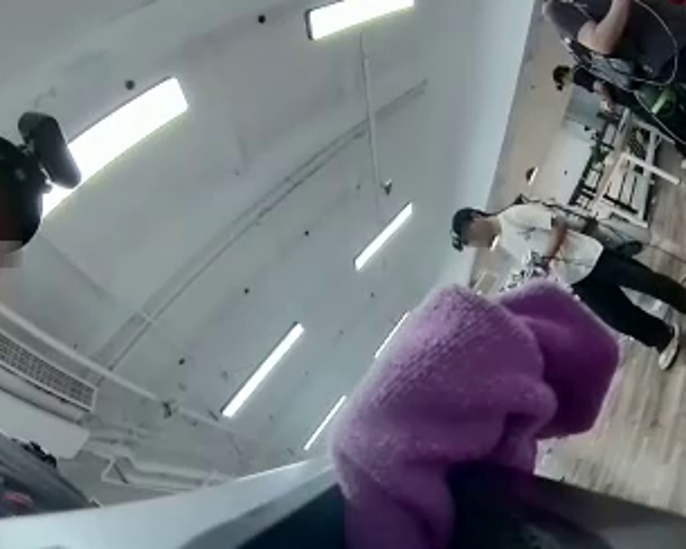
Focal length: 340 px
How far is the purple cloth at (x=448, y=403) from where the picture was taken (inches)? 3 in or so.
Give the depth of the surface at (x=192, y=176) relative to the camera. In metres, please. The depth is 2.62 m.
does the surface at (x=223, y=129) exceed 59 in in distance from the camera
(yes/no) Yes.
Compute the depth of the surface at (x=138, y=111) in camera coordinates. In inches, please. 61 in or so.
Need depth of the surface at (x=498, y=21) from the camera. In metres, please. Estimated at 3.08 m.
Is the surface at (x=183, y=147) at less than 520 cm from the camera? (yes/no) Yes.
